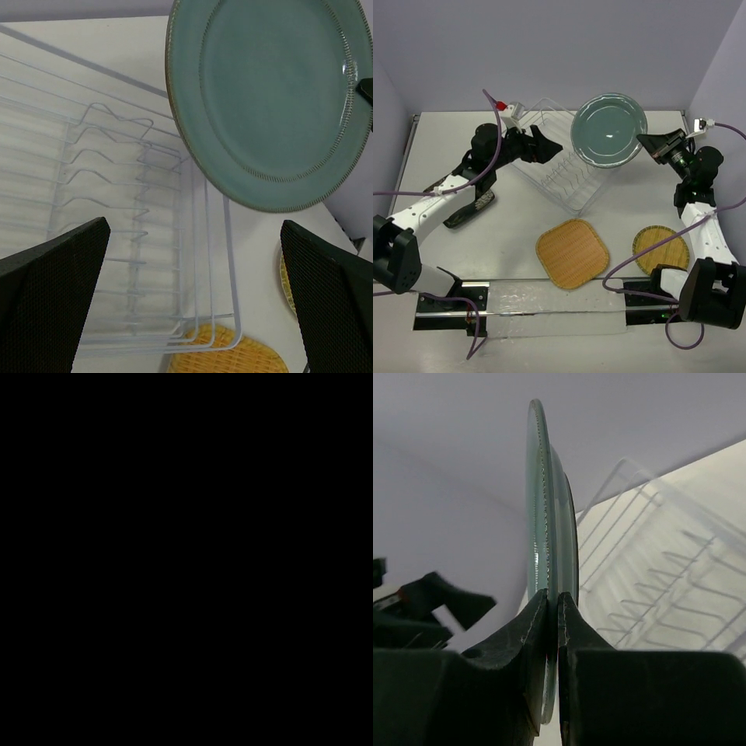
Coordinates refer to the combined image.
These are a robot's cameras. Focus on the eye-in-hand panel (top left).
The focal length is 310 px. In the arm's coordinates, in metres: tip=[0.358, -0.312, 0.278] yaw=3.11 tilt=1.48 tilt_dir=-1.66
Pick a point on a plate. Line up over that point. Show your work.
Plate: pixel (268, 101)
Spot straight below the gripper: (75, 312)
Offset right in the image ≈ 0.072 m
Offset up in the image ≈ 0.137 m
Image right, in the arm's axes = (cos(yaw), sin(yaw)) = (cos(3.11), sin(3.11)) = (-1.000, 0.032)
Image up, in the arm's axes = (-sin(yaw), cos(yaw)) = (-0.032, -1.000)
Move = offset right × image right + offset up × image up = 0.072 × (-1.000, 0.032) + 0.137 × (-0.032, -1.000) = (-0.076, -0.135) m
Target = tip + move = (0.358, -0.312) + (-0.076, -0.135) = (0.282, -0.447) m
Length of the move = √((-0.076)² + (-0.135)²) = 0.155 m
Already lined up (within 0.02 m)? 0.155 ≥ 0.02, so no
